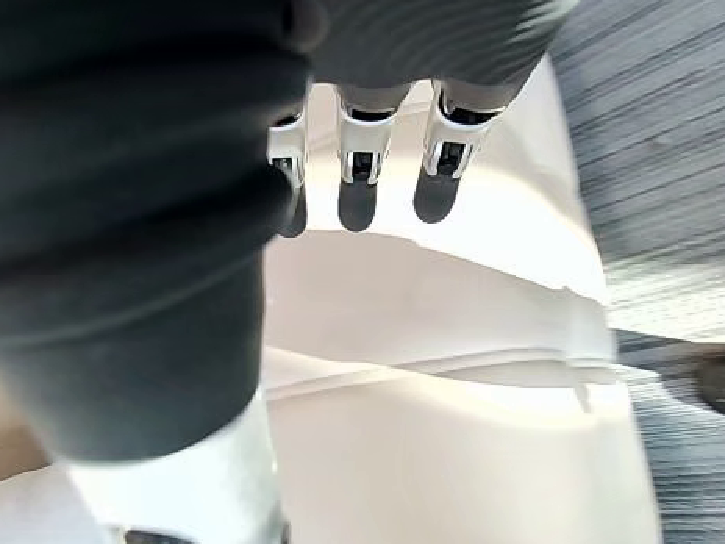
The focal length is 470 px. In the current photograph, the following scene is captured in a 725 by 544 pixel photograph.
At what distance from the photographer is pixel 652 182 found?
0.582m

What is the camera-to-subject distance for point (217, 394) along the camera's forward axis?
0.234 feet

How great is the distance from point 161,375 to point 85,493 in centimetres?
2.6

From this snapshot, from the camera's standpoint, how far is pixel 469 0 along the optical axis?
0.072 metres

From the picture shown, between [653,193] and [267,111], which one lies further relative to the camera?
[653,193]

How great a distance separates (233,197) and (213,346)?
0.023 m

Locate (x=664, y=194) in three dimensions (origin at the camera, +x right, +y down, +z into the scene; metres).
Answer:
(0.346, -0.089, 0.573)

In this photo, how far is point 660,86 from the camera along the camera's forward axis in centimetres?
58.6

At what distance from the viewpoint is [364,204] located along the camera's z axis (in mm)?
185

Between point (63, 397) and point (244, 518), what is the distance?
0.126 ft

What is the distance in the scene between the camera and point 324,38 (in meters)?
0.069

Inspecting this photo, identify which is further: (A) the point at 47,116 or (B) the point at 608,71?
(B) the point at 608,71

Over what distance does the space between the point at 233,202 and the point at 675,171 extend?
640 millimetres

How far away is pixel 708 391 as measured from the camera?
53.4 cm

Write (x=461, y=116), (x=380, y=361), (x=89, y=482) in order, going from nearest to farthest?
(x=89, y=482) < (x=461, y=116) < (x=380, y=361)

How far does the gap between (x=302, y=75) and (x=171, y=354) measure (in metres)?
0.042

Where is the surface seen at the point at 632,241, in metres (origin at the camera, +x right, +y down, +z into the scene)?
(0.319, -0.037, 0.590)

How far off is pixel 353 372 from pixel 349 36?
27.5cm

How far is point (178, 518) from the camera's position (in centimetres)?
7.5

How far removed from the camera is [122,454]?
66mm

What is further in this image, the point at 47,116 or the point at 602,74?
the point at 602,74

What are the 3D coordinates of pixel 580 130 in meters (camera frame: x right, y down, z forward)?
(0.280, -0.183, 0.635)

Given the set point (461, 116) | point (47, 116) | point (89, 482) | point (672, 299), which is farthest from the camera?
point (672, 299)
